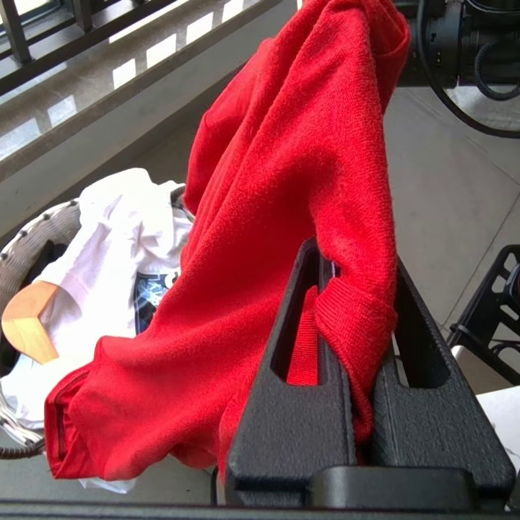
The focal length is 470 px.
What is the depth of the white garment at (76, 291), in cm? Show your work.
True span ≈ 14.8 cm
Endpoints: (42, 273), (135, 322)
Apparent span = √((135 - 42)² + (322 - 273)²) = 105 px
Depth = focal length × true span / apparent span = 470 × 14.8 / 105 = 66.2 cm
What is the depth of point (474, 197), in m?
1.408
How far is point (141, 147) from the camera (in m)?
1.134
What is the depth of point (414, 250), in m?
1.273
